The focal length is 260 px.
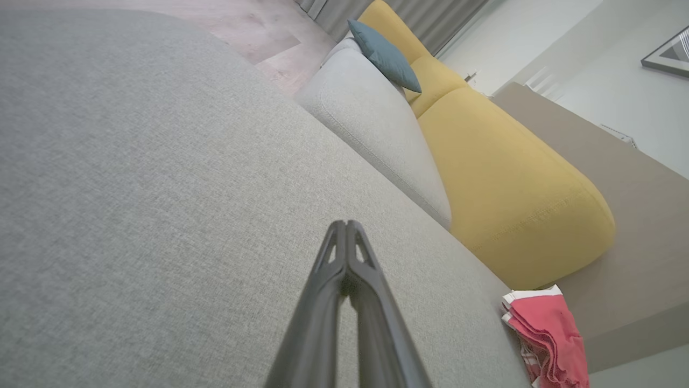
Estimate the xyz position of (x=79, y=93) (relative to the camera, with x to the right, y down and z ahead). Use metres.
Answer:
(-0.186, -0.079, 0.176)

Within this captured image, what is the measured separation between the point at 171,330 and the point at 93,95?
0.177 metres

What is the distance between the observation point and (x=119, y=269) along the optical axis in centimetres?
13.7

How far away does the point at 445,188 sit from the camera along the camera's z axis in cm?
98.4

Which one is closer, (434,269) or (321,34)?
(434,269)

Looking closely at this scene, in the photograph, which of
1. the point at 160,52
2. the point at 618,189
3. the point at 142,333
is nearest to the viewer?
the point at 142,333

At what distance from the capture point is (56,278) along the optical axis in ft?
0.388

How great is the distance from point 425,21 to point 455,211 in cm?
322.4

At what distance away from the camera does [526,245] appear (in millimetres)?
708

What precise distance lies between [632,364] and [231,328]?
1171 mm

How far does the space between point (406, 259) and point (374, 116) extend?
0.516m

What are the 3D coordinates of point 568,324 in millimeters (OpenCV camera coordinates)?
(381, 203, 432)

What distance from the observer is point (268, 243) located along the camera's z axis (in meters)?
0.207

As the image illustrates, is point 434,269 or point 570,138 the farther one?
point 570,138

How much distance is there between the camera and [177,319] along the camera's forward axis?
143mm

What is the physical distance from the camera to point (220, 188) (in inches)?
8.11

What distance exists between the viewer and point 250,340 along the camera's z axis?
0.161 m

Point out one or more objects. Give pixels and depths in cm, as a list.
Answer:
- garment (546,333): 37.1 cm
